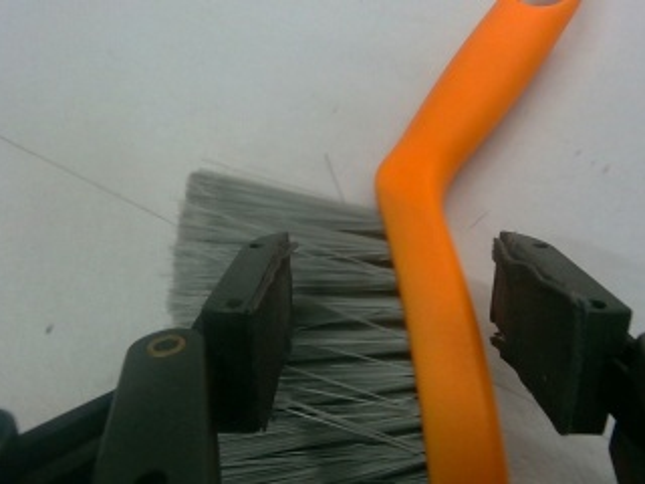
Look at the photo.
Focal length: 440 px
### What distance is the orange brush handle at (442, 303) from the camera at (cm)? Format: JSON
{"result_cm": 9.5}

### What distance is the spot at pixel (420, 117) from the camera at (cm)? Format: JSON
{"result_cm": 12.1}

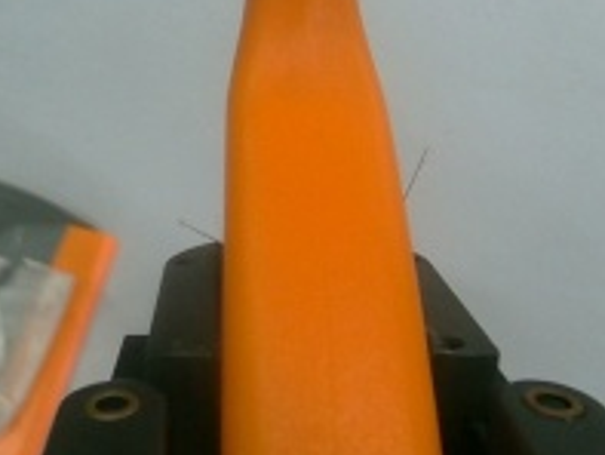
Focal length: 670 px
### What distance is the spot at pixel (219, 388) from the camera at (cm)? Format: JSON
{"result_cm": 7.7}

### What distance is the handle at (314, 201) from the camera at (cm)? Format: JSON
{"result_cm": 8.8}

